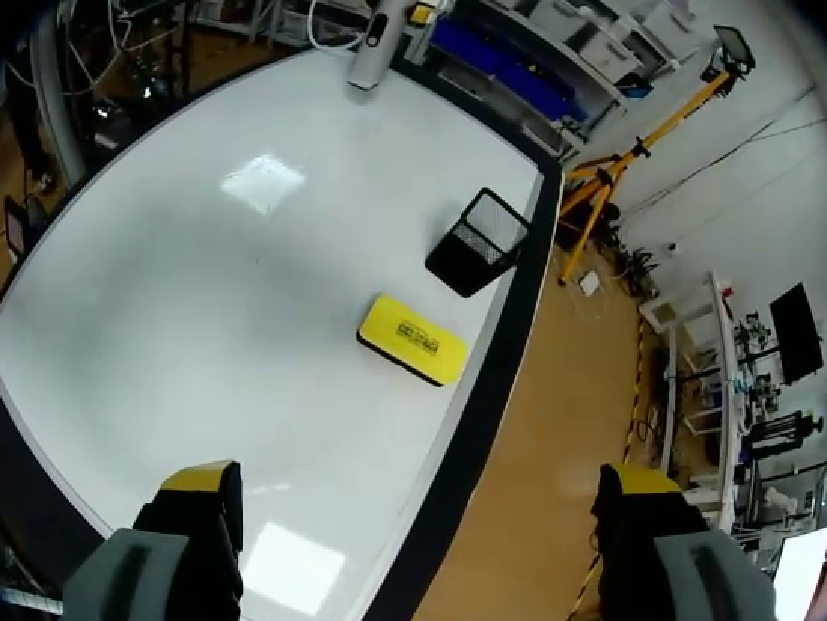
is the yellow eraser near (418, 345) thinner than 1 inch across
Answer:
No
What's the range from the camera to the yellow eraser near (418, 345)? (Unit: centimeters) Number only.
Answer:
31.3
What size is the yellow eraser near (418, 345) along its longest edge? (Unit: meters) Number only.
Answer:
0.109
